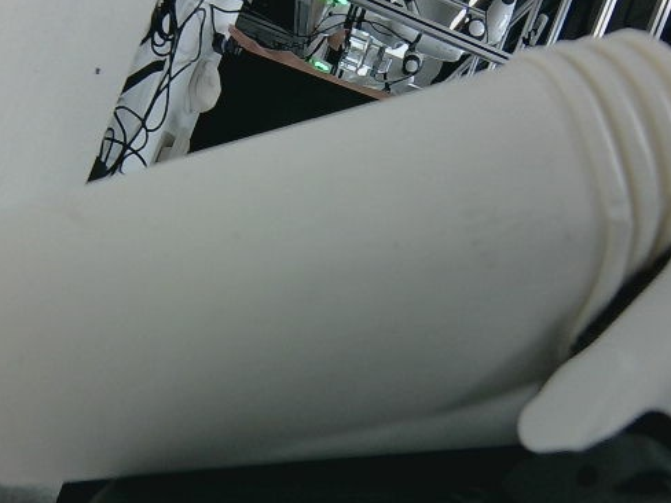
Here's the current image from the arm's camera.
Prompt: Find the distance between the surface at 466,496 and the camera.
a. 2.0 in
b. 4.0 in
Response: b.

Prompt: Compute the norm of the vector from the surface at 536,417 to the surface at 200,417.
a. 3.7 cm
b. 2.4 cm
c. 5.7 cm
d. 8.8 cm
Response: c.

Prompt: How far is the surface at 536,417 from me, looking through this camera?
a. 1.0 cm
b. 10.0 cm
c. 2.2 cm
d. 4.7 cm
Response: b.

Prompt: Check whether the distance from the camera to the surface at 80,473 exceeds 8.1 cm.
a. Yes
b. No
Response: a.

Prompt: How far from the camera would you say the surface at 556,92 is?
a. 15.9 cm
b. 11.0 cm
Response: b.

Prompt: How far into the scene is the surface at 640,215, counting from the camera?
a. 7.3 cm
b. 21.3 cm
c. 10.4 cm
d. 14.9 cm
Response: c.

